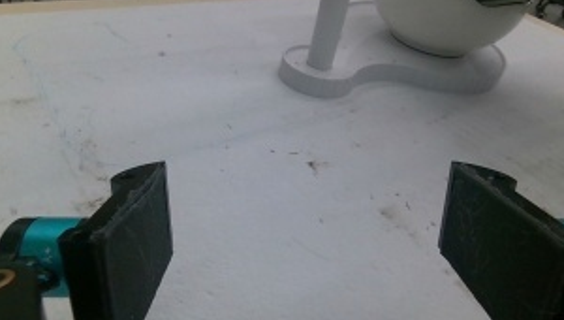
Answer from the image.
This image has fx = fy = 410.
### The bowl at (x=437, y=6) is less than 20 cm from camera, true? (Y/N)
N

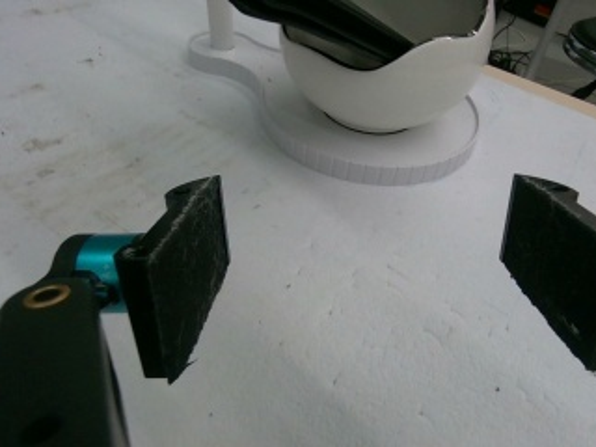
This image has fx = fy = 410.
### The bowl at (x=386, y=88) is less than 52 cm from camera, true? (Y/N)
Y

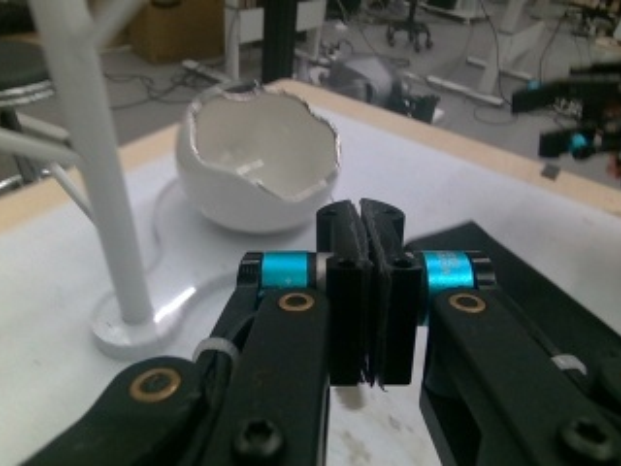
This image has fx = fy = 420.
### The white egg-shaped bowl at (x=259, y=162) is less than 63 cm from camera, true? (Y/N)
Y

